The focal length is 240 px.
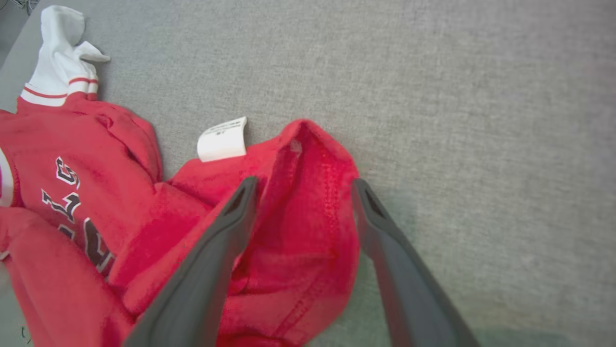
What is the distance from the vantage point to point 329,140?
0.107 m

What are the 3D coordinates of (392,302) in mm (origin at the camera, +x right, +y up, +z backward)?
(24, -36, -63)

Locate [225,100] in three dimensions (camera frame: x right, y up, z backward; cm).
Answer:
(-5.1, 4.5, -14.9)

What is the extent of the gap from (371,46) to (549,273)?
0.420 ft

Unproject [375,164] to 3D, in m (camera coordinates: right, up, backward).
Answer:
(0.032, 0.003, -0.111)

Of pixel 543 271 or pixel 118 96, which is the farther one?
pixel 118 96

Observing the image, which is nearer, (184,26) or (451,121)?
(451,121)

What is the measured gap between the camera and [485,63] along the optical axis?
0.107 m

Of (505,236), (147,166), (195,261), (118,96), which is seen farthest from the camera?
(118,96)

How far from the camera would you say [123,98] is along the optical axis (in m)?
0.185

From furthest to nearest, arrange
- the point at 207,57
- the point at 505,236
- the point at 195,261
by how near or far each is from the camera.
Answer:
the point at 207,57
the point at 505,236
the point at 195,261

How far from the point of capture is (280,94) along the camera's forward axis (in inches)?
5.37

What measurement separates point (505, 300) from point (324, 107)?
0.114 m

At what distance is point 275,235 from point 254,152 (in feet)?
0.147

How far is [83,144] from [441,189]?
8.85 inches

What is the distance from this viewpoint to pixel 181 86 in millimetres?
165

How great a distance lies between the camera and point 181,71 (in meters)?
0.169

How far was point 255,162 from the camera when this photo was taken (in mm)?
124

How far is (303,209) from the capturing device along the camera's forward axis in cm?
11.4

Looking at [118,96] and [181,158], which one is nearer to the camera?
[181,158]

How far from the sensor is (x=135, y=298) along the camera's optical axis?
0.369 feet

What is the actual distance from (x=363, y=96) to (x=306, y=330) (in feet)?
0.377

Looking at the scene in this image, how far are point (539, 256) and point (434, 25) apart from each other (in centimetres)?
11.5
